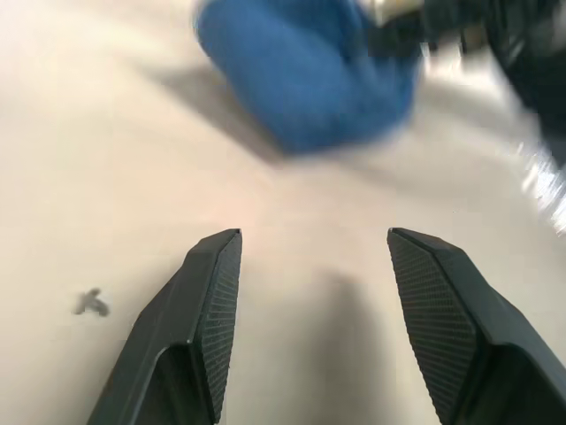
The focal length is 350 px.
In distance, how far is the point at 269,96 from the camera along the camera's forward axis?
13.7cm

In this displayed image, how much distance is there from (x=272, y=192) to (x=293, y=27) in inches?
3.00

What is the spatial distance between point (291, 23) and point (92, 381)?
14.7 cm

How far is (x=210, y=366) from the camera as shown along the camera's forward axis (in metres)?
0.067

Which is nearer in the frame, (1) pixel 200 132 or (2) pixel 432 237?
(2) pixel 432 237

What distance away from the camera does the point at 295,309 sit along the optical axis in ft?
0.313

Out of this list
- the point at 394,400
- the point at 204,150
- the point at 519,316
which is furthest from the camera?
the point at 204,150

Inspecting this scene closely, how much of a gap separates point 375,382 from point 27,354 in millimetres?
79

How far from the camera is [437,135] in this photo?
0.634ft

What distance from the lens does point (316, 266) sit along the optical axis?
0.352 ft

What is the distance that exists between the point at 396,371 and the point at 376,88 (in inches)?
4.57

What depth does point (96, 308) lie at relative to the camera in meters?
0.084

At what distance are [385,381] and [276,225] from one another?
5.5 cm

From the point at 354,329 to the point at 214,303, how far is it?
4.2cm

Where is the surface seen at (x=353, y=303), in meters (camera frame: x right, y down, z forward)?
(0.020, 0.025, 0.100)

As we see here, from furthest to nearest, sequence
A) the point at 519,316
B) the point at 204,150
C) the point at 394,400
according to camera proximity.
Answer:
the point at 204,150
the point at 394,400
the point at 519,316

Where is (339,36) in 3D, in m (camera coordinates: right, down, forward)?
(0.026, -0.082, 0.159)

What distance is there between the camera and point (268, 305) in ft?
0.307

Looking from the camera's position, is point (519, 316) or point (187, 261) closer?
point (519, 316)

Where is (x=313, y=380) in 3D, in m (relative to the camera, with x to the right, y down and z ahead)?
(0.007, 0.039, 0.083)

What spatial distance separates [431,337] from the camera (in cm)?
7.6

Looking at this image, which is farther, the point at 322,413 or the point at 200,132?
the point at 200,132

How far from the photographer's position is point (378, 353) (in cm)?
9.0
